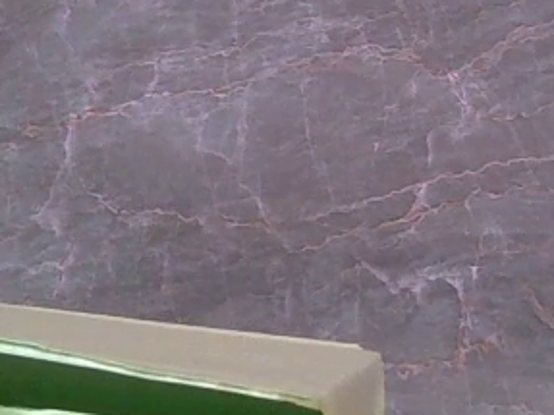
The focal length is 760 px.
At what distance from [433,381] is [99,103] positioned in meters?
0.17

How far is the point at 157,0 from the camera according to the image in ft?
1.03

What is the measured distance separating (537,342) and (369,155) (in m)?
0.08

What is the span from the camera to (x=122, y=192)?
0.901 feet

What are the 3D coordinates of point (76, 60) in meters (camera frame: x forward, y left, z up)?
(0.311, 0.081, 0.060)

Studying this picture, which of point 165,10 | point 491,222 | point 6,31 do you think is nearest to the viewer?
point 491,222

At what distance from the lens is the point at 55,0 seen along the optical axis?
1.086 feet

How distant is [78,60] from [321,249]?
0.14 m

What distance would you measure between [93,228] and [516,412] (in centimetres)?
15.4

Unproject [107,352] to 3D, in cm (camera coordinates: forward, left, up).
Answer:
(12.5, 2.7, -2.3)

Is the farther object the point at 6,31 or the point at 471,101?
the point at 6,31

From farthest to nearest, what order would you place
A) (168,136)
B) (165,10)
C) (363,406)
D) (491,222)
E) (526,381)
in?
1. (165,10)
2. (168,136)
3. (491,222)
4. (526,381)
5. (363,406)

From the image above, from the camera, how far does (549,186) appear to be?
0.23 metres

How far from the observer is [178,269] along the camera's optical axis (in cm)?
25.4

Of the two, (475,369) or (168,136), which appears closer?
(475,369)

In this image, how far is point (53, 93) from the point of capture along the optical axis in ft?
1.01

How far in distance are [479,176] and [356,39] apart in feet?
0.24

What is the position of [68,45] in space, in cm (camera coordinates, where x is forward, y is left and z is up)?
(31.6, 8.5, 6.7)

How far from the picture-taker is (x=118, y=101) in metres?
0.29

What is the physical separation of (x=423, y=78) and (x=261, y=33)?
0.223 ft

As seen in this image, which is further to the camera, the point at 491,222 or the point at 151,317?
the point at 151,317

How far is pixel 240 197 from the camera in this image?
10.20 inches

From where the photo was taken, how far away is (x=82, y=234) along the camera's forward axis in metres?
0.27
